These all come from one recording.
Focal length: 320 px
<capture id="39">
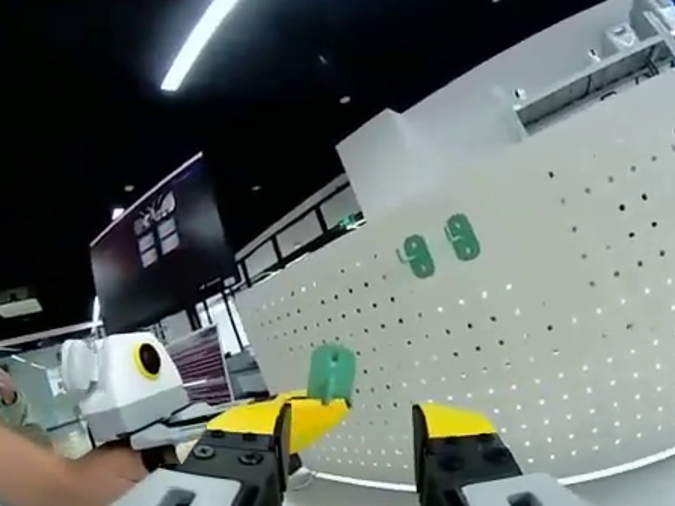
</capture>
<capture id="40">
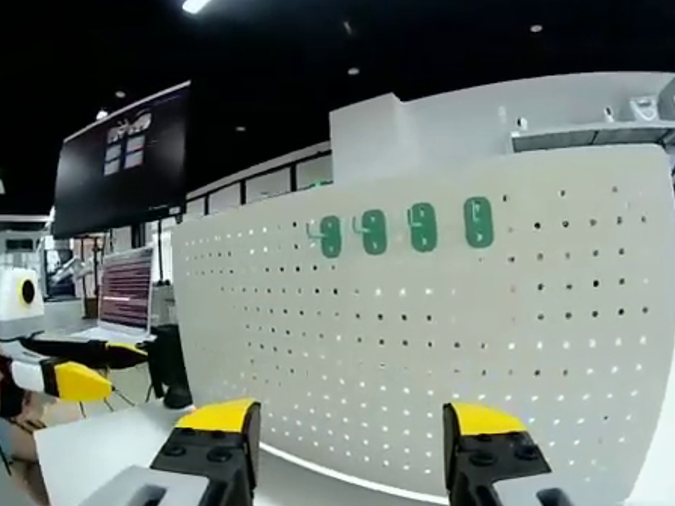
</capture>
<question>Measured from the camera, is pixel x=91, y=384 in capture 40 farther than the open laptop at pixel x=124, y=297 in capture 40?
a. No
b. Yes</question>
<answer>a. No</answer>
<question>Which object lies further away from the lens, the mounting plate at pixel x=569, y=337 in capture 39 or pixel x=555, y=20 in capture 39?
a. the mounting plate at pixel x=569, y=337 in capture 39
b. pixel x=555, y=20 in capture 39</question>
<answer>b. pixel x=555, y=20 in capture 39</answer>
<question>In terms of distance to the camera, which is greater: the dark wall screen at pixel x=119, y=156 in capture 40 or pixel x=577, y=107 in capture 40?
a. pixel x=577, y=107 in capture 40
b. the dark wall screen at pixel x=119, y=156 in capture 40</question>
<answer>a. pixel x=577, y=107 in capture 40</answer>
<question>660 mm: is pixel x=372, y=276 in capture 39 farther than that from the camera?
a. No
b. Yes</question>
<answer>a. No</answer>
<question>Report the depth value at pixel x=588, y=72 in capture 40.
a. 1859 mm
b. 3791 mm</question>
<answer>a. 1859 mm</answer>
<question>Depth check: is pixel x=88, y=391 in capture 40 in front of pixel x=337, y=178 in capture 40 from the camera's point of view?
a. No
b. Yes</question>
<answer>b. Yes</answer>
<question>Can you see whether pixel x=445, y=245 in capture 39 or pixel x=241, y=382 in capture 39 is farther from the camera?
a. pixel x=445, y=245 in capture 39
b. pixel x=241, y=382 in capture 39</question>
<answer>b. pixel x=241, y=382 in capture 39</answer>
